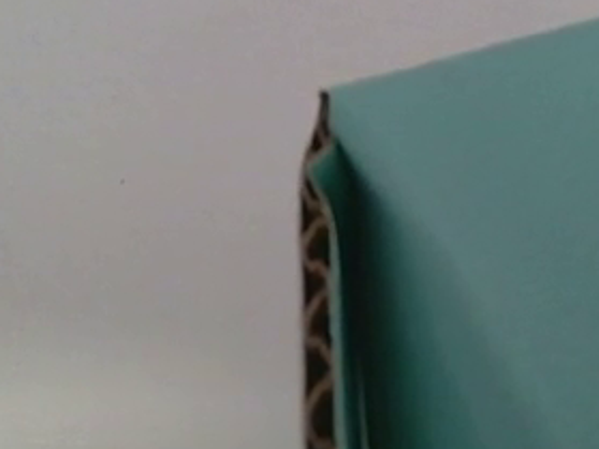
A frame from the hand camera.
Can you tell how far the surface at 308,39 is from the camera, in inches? 9.4 in
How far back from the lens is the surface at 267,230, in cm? 21.9 cm
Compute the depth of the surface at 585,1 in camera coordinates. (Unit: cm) 27.7 cm
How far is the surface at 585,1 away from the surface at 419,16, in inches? 2.5 in
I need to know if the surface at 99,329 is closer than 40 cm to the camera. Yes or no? Yes
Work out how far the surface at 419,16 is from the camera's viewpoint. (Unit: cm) 25.2 cm
